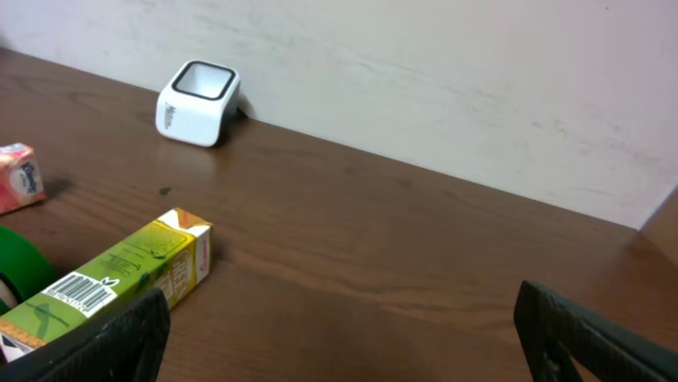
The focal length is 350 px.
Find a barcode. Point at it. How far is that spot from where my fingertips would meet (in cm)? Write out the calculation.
Where the fingertips would meet: pixel (334, 315), depth ≈ 9.5 cm
Barcode: pixel (78, 291), depth ≈ 19.6 cm
Ahead = object depth - fingertip depth = 19.6 - 9.5 = 10.1 cm
Right of the fingertips ≈ -14.8 cm
Down from the fingertips ≈ 2.4 cm
Distance = √(ahead² + right² + down²) = √(10.1² + (-14.8)² + 2.4²) = 18.1 cm
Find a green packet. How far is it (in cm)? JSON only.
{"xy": [161, 258], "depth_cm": 23.2}
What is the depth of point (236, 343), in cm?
25.5
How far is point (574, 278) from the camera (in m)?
0.445
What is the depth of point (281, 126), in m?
0.620
